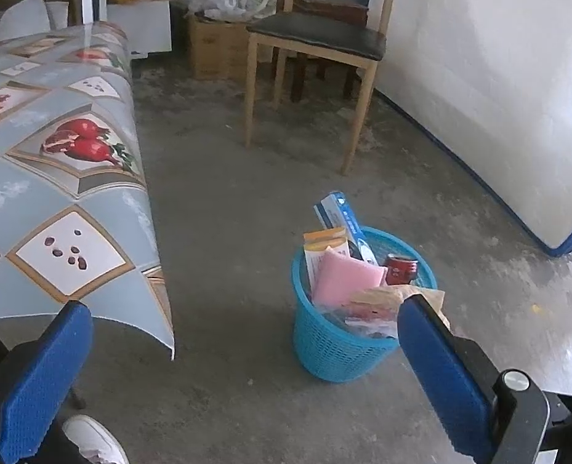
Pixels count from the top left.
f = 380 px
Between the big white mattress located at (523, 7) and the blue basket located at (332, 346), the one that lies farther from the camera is the big white mattress.
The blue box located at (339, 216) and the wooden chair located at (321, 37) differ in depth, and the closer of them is the blue box.
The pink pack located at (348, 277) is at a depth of 22.5 inches.
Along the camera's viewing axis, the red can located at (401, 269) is 24.7 inches out.
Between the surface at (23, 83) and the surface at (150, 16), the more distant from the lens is the surface at (150, 16).
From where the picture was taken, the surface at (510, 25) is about 40.3 inches away.
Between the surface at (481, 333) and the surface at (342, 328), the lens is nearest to the surface at (342, 328).
